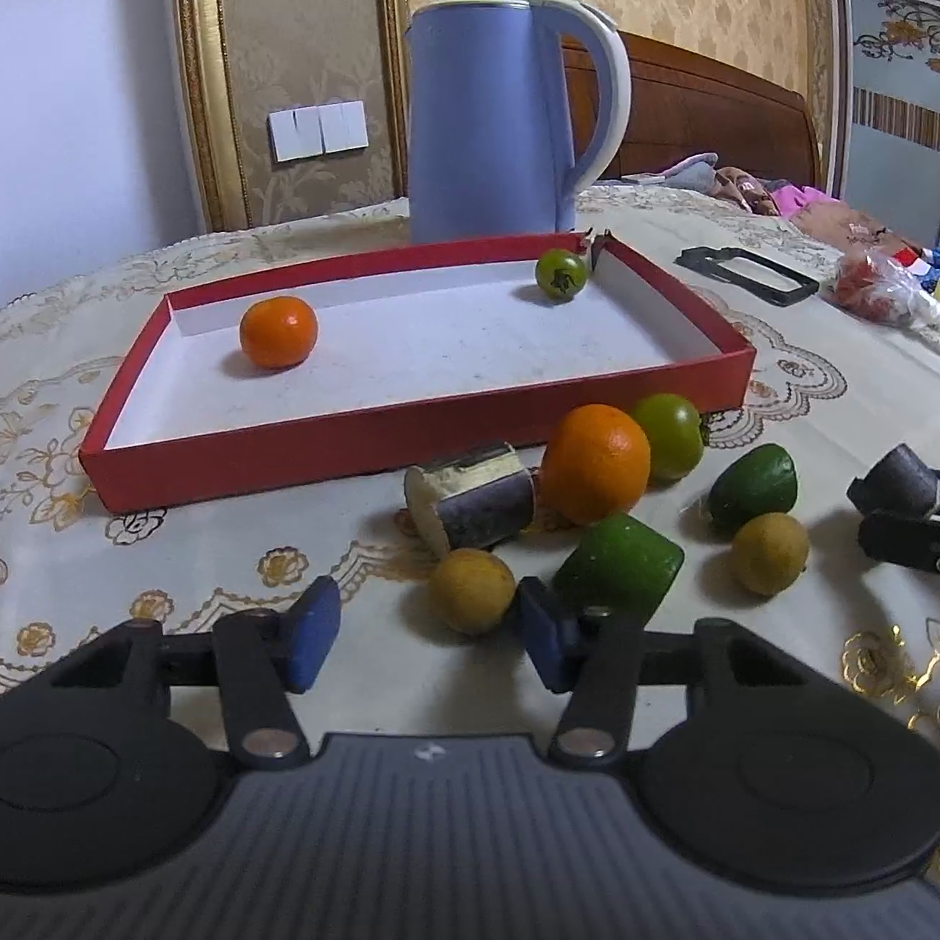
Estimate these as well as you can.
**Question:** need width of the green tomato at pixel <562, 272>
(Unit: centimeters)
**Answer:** 3.4

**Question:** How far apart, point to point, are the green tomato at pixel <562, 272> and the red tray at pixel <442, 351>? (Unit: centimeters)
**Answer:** 10.3

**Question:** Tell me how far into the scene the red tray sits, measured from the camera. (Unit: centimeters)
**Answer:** 30.2

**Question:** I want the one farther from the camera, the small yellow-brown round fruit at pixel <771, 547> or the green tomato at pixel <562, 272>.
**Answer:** green tomato

